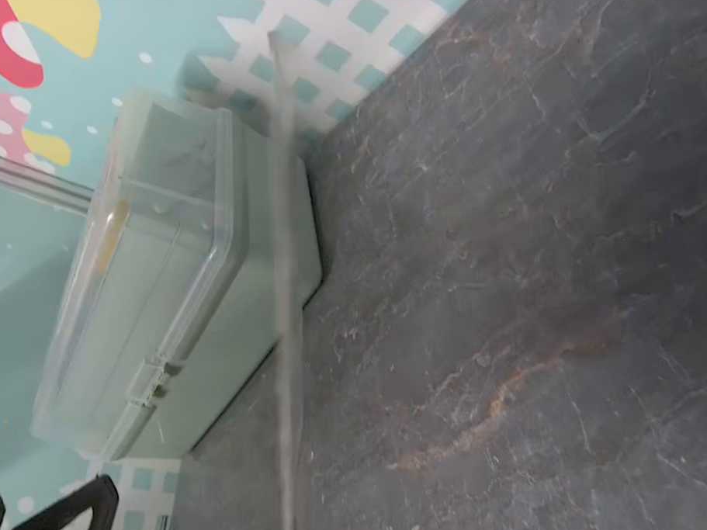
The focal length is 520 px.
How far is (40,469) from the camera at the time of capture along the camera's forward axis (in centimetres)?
69.7

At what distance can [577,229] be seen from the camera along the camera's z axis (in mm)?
296

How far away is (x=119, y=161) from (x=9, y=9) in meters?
0.24

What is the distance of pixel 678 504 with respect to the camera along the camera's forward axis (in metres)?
0.22

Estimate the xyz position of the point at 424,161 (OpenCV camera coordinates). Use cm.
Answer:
(5.2, -7.6, 43.2)

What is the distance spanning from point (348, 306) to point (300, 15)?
0.27 metres

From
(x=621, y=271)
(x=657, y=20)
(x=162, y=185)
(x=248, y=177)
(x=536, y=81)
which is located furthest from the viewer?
(x=248, y=177)

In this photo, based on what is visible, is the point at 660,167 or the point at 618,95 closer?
the point at 660,167

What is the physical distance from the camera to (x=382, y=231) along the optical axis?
454mm

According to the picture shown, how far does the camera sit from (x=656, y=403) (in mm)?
237

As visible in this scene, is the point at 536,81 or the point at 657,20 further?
the point at 536,81

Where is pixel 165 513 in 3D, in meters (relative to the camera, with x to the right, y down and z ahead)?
(-0.304, 0.372, 0.785)

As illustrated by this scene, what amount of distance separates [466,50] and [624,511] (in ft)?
1.05

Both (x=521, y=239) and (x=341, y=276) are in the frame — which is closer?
(x=521, y=239)

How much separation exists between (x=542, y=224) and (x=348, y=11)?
30.4cm

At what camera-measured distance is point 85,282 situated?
441mm

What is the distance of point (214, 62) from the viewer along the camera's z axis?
570 millimetres

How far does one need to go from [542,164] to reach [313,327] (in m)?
0.26

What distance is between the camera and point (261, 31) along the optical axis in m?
0.53

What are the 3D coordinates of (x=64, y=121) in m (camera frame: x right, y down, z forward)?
(-0.392, -0.181, 0.669)

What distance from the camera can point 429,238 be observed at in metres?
0.40

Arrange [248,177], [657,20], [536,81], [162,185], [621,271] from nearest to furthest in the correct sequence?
[621,271] < [657,20] < [536,81] < [162,185] < [248,177]

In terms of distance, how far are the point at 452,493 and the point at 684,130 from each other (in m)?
0.21
